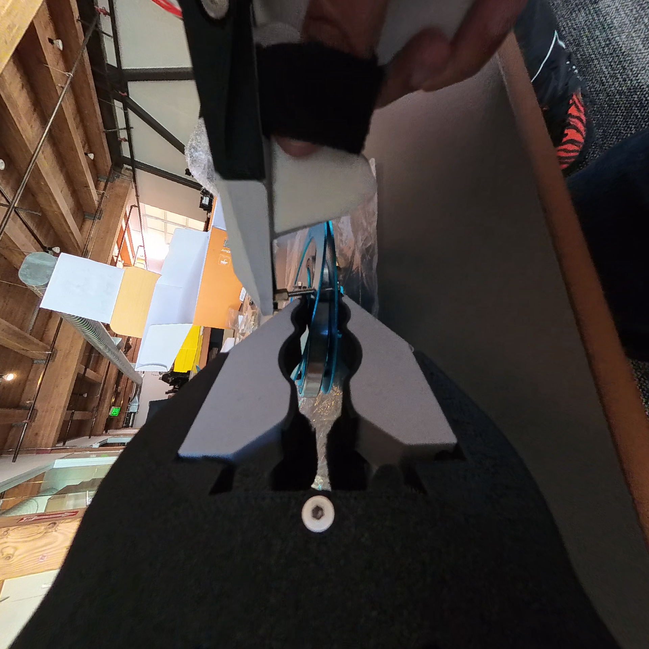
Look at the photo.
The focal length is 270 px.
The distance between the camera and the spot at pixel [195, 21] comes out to 2.5 inches.
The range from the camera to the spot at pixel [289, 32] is 3.1 inches.
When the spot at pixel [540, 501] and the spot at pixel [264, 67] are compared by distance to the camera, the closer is the spot at pixel [540, 501].
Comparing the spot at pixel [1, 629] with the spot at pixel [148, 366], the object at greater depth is the spot at pixel [1, 629].
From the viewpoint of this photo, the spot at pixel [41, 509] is 138.8 inches away.
